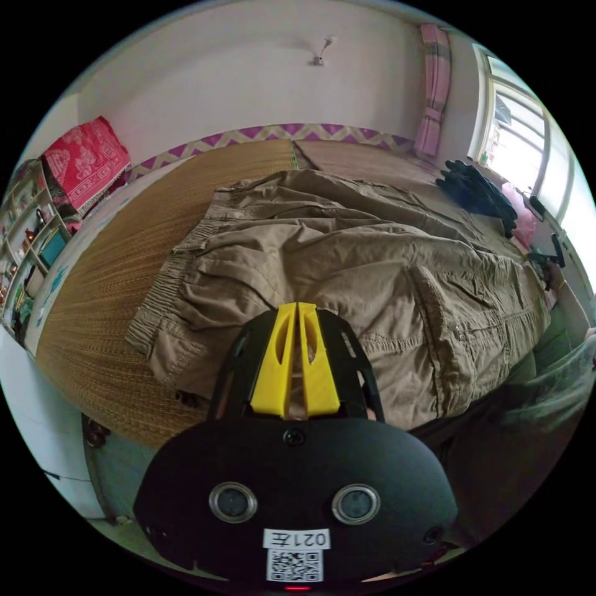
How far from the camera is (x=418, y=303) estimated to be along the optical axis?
0.245 metres

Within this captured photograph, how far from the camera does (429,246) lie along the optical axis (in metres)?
0.272

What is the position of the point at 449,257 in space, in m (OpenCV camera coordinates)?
(0.309, -0.096, 0.280)

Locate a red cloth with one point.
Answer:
[83, 158]

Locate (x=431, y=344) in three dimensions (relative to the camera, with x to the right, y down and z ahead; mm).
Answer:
(198, 63, 218)

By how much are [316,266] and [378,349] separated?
0.155 m

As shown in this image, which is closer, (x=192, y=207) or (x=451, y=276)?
(x=451, y=276)

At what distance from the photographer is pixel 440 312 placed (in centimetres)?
22.6

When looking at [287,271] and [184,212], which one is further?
[184,212]

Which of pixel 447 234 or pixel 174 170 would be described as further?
pixel 174 170

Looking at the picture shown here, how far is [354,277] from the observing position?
10.24 inches

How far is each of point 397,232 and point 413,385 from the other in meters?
0.257

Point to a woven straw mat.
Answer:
(112, 279)

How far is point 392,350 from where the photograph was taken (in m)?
0.215

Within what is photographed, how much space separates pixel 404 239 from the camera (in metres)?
0.268

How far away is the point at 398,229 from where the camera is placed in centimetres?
28.1

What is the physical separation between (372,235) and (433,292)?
14.1 centimetres

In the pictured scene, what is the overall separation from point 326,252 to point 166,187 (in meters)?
0.953

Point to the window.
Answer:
(522,137)

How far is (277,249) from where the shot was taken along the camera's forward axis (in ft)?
0.923
